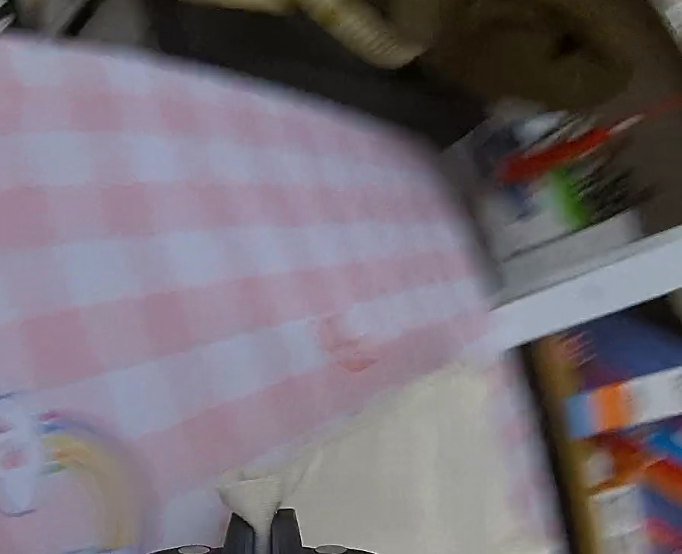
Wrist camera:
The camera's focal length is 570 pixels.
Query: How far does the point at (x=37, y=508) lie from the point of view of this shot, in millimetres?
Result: In camera coordinates, the point at (x=37, y=508) has a depth of 146 mm.
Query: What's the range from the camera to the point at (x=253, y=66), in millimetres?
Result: The point at (x=253, y=66) has a depth from the camera of 330 mm.
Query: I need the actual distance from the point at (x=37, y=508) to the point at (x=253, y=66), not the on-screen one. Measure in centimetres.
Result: The estimated distance from the point at (x=253, y=66) to the point at (x=37, y=508) is 27.4 cm.
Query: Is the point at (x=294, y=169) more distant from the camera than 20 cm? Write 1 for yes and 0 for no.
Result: 1
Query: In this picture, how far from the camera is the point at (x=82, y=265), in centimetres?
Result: The range from the camera to the point at (x=82, y=265) is 19.5 cm.
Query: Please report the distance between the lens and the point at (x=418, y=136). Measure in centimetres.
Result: The z-distance from the camera to the point at (x=418, y=136) is 51.2 cm.
